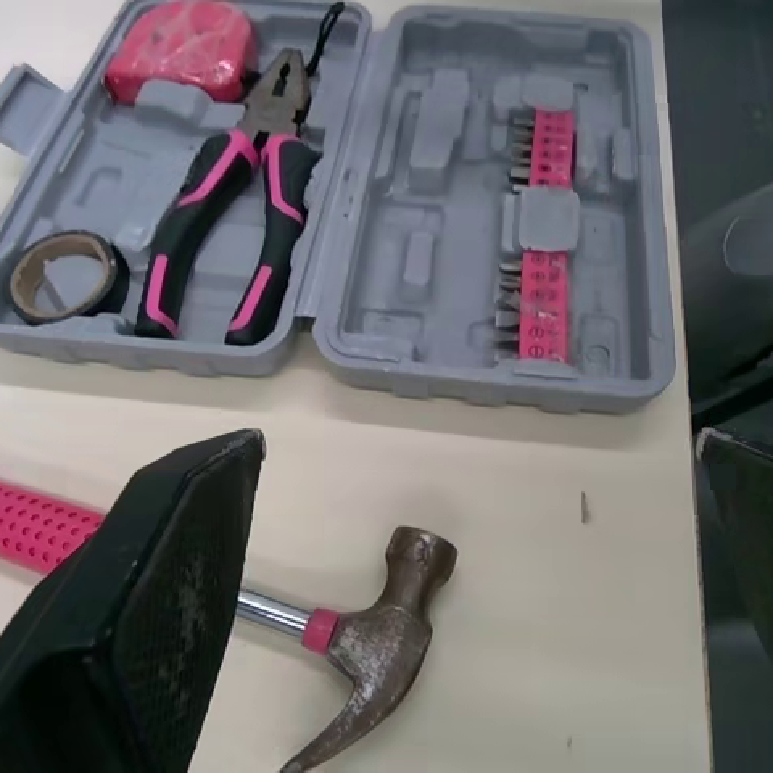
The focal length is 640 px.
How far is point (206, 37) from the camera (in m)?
0.278
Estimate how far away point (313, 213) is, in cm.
23.2
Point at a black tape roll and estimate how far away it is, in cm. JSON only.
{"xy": [70, 242], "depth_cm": 23.2}
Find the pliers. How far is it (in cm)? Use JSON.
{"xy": [224, 168], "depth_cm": 24.2}
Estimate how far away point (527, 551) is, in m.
0.199
